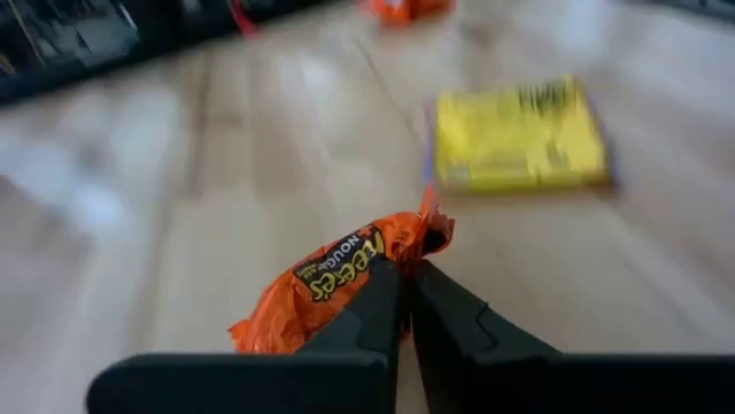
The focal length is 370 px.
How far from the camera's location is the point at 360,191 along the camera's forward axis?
0.174 m

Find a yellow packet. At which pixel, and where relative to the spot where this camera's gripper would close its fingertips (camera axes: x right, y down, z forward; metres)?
[517, 135], offset (0.056, -0.053, 0.057)

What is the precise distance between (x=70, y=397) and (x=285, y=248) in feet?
0.292

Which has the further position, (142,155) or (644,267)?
(142,155)

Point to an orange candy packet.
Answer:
[333,283]

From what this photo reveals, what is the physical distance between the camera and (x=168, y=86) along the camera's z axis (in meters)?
0.339

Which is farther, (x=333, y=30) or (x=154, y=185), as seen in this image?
(x=333, y=30)

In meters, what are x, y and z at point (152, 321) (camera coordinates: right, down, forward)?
(-0.086, 0.043, 0.145)

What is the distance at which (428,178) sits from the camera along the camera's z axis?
170mm

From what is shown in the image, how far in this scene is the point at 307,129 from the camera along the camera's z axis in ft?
0.743

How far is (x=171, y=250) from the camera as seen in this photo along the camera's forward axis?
0.568ft

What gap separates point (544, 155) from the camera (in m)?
0.155

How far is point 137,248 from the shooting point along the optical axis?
0.589 ft

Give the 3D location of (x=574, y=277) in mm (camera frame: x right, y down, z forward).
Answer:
(66, 22, 120)

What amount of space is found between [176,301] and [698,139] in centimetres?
22.3

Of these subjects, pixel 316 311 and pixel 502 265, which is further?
pixel 502 265

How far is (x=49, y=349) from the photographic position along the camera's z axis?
14.6 centimetres

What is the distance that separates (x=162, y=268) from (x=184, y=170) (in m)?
0.080

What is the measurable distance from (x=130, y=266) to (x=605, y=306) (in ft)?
0.630
